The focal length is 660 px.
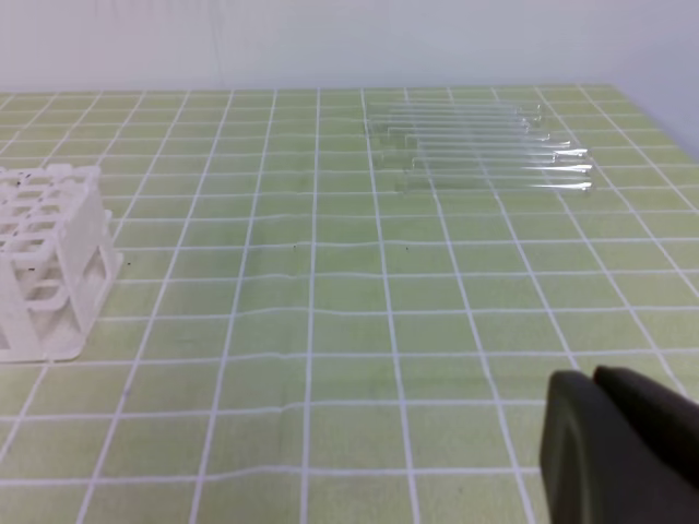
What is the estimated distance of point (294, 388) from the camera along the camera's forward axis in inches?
13.29

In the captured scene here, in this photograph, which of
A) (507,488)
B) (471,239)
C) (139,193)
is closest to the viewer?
(507,488)

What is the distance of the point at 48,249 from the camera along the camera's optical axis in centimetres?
33.2

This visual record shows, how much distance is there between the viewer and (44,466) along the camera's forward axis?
0.298 m

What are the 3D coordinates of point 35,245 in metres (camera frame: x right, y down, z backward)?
(-0.154, -0.018, -0.340)

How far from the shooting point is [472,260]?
437 mm

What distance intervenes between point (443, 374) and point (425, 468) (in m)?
0.063

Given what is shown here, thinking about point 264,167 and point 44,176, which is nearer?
point 44,176

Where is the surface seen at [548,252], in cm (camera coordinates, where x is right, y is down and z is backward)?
(14.0, -1.8, -44.4)

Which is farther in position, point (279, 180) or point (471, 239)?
point (279, 180)

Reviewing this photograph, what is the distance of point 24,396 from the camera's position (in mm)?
335

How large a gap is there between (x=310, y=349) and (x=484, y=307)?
0.108 metres

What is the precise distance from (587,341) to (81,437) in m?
0.265

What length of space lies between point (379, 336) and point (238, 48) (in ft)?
1.478

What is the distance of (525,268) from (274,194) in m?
0.201

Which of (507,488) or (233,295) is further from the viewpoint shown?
(233,295)

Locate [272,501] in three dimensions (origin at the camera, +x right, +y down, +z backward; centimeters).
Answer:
(-2.8, 9.3, -28.0)

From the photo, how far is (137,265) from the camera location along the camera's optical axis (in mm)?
435

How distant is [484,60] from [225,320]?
473mm

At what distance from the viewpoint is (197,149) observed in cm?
59.4

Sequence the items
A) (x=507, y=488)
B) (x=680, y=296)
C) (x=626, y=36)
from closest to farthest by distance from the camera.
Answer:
(x=507, y=488) → (x=680, y=296) → (x=626, y=36)

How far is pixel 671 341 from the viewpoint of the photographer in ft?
1.203

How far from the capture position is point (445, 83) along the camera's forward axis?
0.728 m
